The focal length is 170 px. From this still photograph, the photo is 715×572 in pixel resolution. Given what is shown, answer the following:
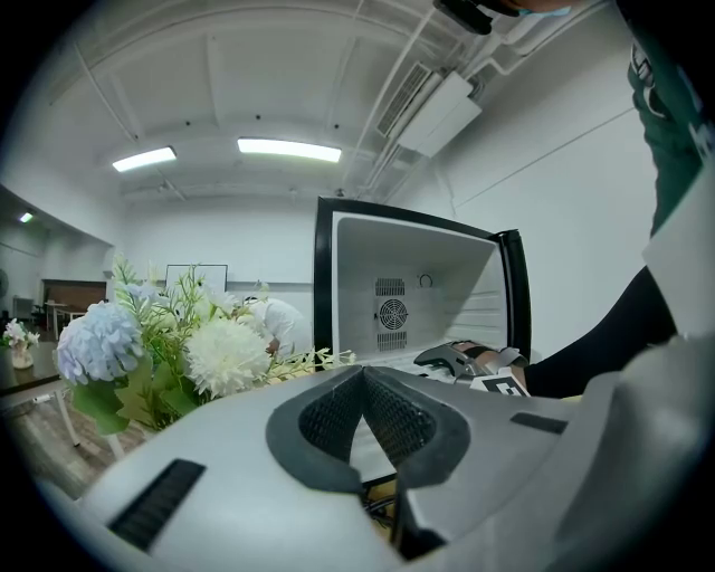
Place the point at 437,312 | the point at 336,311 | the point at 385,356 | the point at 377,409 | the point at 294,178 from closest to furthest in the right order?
1. the point at 377,409
2. the point at 336,311
3. the point at 385,356
4. the point at 437,312
5. the point at 294,178

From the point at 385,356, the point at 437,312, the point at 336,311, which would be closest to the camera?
the point at 336,311

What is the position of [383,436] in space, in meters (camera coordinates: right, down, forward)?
(0.014, 0.090, 0.078)

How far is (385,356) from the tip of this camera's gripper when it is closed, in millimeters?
348

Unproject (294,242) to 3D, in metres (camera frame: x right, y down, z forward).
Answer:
(-1.159, -0.716, 2.860)

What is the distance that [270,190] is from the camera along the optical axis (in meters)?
2.60

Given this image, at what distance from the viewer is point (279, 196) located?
2.80m

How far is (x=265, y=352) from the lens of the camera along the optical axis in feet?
0.37

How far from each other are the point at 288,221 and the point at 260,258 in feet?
2.73

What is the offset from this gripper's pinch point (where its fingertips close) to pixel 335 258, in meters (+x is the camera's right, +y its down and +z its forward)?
(-0.037, -0.084, 0.096)

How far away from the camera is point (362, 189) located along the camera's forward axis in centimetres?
275.9

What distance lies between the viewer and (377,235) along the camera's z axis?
27.1cm

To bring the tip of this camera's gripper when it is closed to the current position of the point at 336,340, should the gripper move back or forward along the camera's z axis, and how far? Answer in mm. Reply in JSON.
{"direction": "forward", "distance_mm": 84}

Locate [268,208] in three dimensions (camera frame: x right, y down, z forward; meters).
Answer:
(-1.665, -1.375, 2.737)

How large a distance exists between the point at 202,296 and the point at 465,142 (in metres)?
2.60

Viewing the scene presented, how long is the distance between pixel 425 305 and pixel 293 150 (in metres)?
2.16

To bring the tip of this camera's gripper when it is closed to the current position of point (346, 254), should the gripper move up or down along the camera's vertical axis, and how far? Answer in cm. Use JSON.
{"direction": "up", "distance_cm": 11.3}

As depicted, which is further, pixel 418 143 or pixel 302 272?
pixel 302 272

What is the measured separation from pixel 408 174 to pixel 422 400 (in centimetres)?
307.7

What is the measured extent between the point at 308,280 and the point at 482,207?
8.953ft

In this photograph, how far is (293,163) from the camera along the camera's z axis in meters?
2.22

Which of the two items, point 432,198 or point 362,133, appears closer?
point 362,133

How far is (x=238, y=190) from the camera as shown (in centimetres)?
241.5

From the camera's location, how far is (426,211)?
2.21 metres

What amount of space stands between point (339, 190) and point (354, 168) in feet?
1.47

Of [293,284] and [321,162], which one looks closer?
[321,162]

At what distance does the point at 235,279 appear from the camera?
97.78 inches
